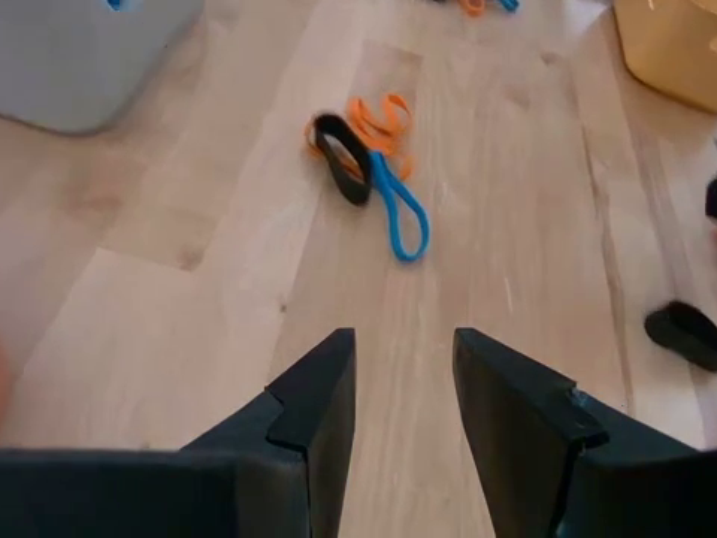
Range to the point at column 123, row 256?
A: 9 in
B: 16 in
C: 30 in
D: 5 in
A
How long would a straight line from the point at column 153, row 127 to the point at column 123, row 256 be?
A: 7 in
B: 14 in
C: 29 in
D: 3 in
D
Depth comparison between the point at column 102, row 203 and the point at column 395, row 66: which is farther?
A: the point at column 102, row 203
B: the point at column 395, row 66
B
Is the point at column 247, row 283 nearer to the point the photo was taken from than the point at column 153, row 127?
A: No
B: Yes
B
